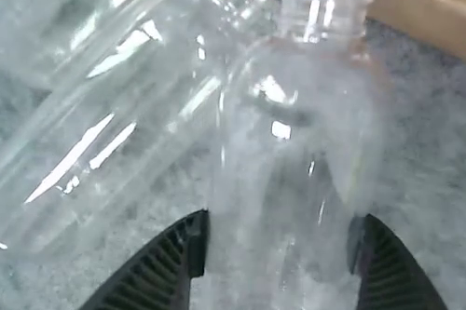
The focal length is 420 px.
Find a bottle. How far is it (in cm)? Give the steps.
Position in the image: (303, 99)
Edges: (214, 166), (374, 182)
Span in the image = √((374 − 214)² + (182 − 166)²) = 161 px
Physical span ≈ 5.7 cm
Depth = focal length × physical span / span in the image = 420 × 5.7 / 161 = 14.9 cm
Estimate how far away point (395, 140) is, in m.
0.15
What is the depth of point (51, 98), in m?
0.16
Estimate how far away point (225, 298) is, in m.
0.15
